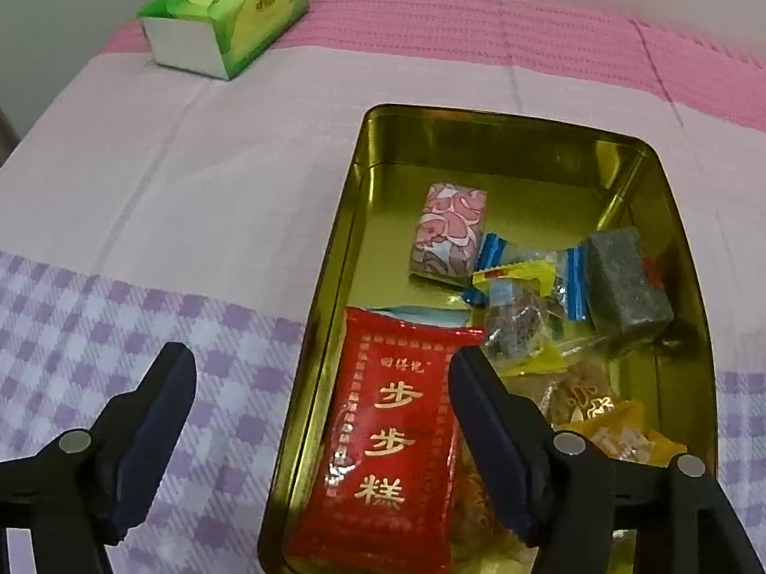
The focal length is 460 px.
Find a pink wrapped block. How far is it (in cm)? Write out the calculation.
Position in the image: (448, 222)
Endpoints: (416, 227), (481, 241)
Size in the image = sqrt((481 - 416)^2 + (241 - 227)^2) = 66 px
Physical size: about 3.4 cm
Depth = focal length * physical size / size in the image = 460 * 3.4 / 66 = 23.7 cm
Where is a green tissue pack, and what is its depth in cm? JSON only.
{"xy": [226, 14], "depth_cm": 32.4}
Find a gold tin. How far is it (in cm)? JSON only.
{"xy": [378, 188], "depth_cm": 26.9}
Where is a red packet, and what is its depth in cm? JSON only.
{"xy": [385, 448], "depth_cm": 15.7}
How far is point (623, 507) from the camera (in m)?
0.06
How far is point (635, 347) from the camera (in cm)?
18.7
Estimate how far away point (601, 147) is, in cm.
22.6
